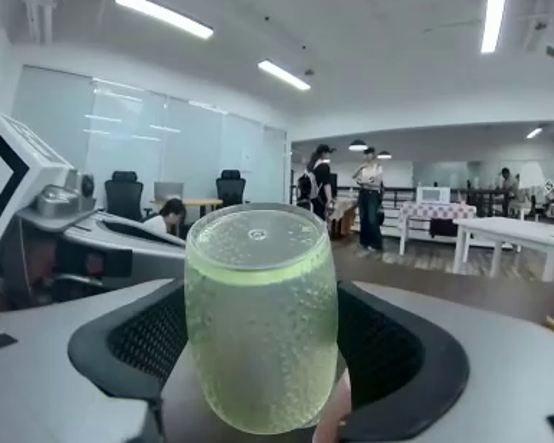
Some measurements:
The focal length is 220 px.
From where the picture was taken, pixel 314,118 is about 4.64 metres away.
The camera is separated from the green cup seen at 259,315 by 0.08 metres.
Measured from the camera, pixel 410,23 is 2.23 metres away.
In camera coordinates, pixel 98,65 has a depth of 1.97 metres.
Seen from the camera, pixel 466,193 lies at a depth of 4.43 metres.
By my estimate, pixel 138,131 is 2.66 metres from the camera.
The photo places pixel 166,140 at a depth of 3.00 metres.
